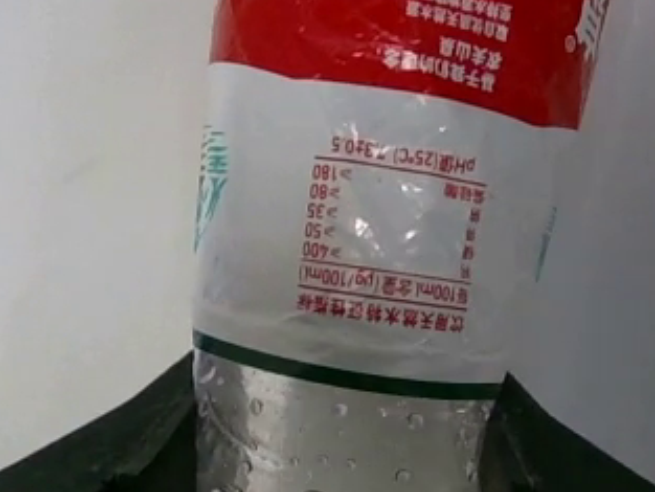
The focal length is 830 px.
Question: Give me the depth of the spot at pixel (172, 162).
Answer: 18.8 cm.

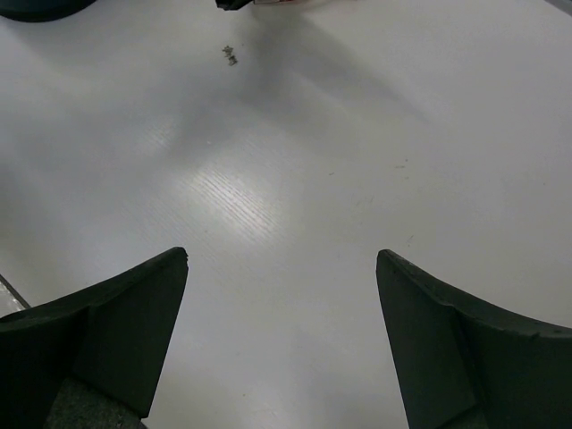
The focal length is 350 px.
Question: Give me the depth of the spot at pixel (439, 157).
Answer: 41.1 cm.

